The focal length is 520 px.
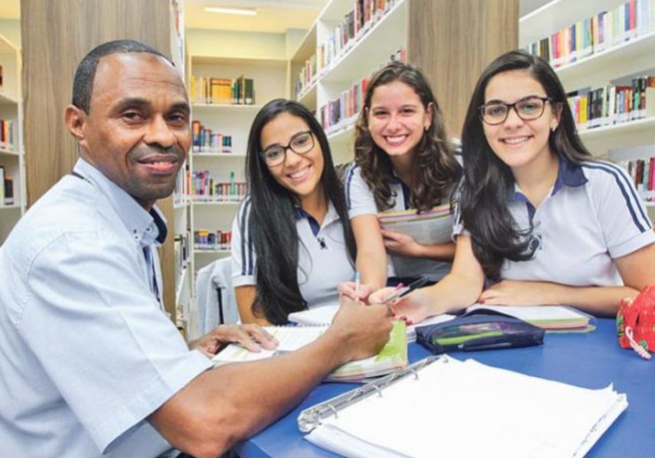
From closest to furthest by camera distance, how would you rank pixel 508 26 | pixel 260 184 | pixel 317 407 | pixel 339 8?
1. pixel 317 407
2. pixel 260 184
3. pixel 508 26
4. pixel 339 8

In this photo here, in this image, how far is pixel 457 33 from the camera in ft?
7.67

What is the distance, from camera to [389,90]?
69.1 inches

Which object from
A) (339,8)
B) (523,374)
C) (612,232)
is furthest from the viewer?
(339,8)

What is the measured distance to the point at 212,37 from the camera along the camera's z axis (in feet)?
19.6

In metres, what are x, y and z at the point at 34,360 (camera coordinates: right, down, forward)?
(-0.43, 0.19, 0.76)

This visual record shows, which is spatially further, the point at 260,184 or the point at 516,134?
the point at 260,184

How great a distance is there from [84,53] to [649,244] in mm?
2135

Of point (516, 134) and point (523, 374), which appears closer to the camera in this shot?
point (523, 374)

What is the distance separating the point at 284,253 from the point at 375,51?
214 cm

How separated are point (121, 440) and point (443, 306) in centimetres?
82

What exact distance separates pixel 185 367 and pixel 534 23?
13.6 ft

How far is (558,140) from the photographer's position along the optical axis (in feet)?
4.81

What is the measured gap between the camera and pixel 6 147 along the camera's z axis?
4689mm

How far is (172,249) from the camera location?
7.79ft

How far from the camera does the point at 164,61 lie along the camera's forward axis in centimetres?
100

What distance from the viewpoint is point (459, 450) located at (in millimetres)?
582

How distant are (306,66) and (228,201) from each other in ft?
5.50

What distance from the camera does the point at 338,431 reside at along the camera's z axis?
635 mm

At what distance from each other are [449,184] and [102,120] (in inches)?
46.1

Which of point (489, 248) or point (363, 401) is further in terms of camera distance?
point (489, 248)

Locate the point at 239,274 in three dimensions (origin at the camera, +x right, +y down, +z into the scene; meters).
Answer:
(-0.29, 0.15, 1.69)

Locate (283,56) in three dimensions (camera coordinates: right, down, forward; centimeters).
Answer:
(-52, -202, 604)
